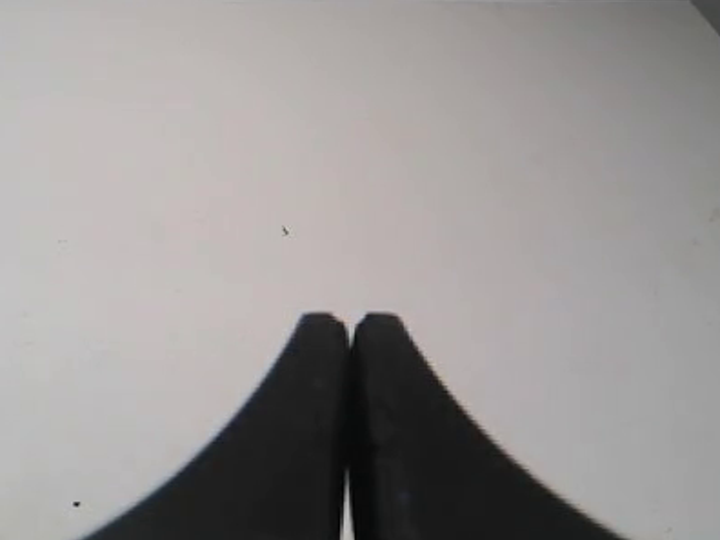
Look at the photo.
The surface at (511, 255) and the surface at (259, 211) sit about 123 mm from each other.
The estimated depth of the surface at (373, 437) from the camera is 88 mm.
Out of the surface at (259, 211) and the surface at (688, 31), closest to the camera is the surface at (259, 211).
